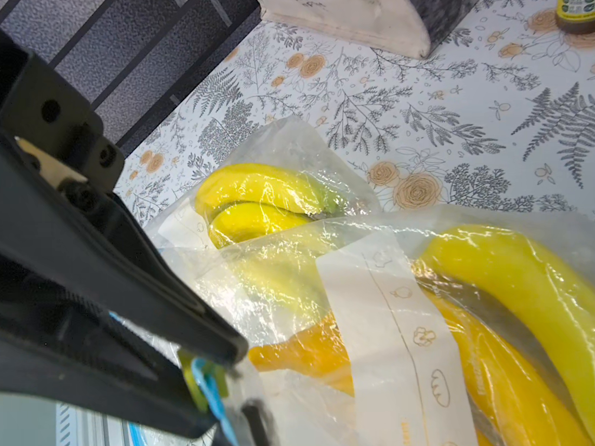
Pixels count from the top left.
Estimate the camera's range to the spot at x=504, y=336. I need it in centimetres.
Approximately 22.5 centimetres.
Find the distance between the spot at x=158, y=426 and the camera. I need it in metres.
Approximately 0.087 metres.
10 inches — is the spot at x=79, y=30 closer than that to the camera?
No.
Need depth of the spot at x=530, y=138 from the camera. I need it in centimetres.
Approximately 34.8 centimetres.
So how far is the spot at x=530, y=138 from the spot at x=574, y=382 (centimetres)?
Approximately 21.3 centimetres.
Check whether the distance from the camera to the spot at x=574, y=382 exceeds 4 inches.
Yes.
